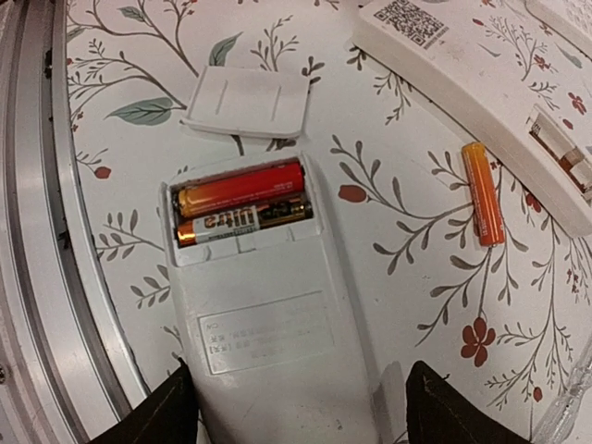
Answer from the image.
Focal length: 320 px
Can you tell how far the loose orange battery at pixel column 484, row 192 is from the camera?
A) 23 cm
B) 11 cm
B)
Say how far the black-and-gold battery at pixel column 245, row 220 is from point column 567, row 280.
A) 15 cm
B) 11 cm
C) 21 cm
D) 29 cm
A)
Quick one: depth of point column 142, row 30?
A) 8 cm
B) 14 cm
B)
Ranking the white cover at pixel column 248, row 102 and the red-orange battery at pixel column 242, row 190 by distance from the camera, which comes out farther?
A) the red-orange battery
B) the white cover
B)
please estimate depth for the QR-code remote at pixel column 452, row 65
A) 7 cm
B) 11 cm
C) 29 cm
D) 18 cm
B)
